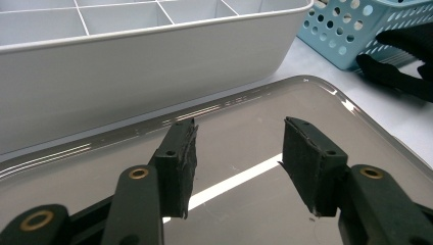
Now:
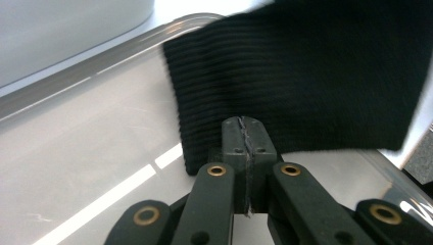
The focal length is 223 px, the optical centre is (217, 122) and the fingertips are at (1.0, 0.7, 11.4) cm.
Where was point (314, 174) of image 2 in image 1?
[396, 180]
